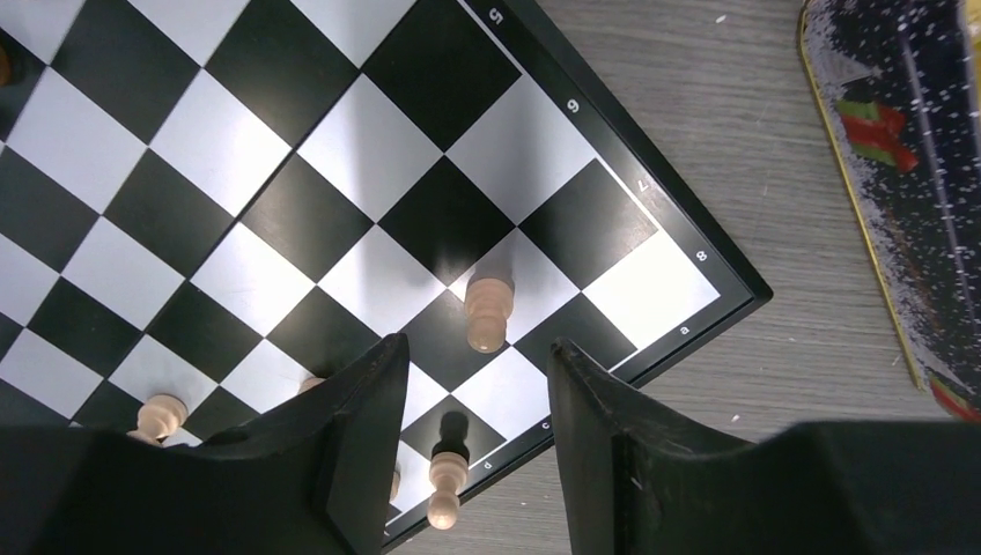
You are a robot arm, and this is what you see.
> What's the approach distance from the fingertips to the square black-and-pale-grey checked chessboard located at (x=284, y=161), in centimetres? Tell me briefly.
Roughly 4.3 centimetres.
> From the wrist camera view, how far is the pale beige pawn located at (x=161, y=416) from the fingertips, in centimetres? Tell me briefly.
It's 13.0 centimetres.
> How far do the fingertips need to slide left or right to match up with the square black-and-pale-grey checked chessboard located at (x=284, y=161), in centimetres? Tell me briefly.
5.7 centimetres to the left or so.
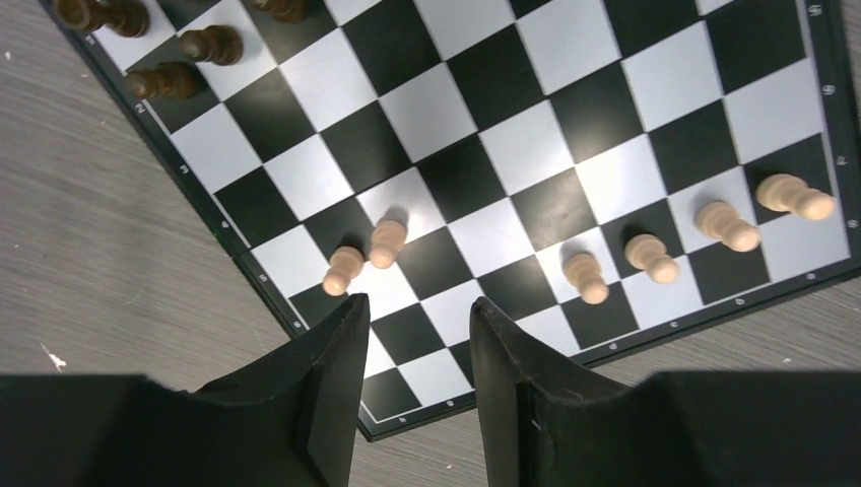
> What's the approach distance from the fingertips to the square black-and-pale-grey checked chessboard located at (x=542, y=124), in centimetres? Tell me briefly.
Roughly 7.8 centimetres.
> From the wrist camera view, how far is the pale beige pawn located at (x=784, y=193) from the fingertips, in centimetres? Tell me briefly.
It's 15.8 centimetres.
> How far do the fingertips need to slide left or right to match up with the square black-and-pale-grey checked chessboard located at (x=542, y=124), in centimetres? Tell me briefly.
5.3 centimetres to the right or so.
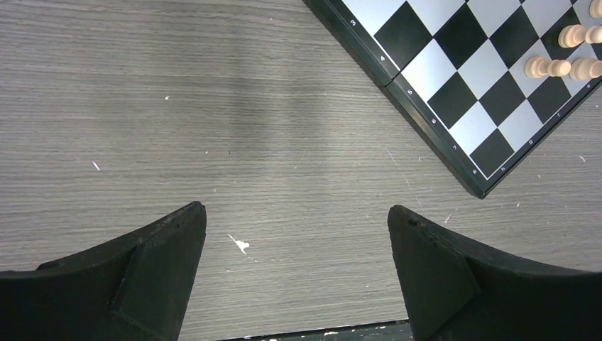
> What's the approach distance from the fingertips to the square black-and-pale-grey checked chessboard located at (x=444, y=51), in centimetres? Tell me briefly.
Roughly 12.4 centimetres.
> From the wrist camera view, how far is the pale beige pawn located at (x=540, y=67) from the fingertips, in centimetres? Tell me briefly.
It's 21.8 centimetres.
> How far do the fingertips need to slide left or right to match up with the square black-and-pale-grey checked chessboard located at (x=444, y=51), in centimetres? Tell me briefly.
10.5 centimetres to the right or so.
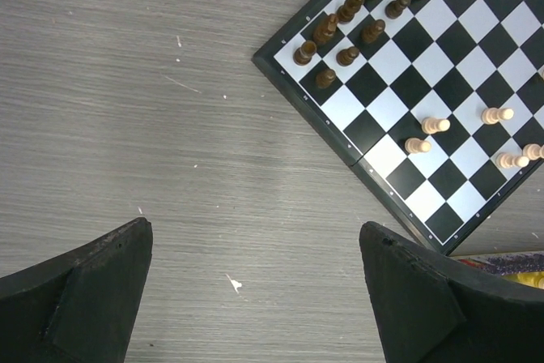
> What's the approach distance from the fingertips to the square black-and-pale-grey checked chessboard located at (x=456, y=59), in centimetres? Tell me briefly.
Roughly 23.0 centimetres.
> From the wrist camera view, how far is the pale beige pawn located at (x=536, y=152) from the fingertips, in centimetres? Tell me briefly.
It's 34.6 centimetres.
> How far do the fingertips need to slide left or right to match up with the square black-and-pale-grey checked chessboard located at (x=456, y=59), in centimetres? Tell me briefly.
19.6 centimetres to the right or so.
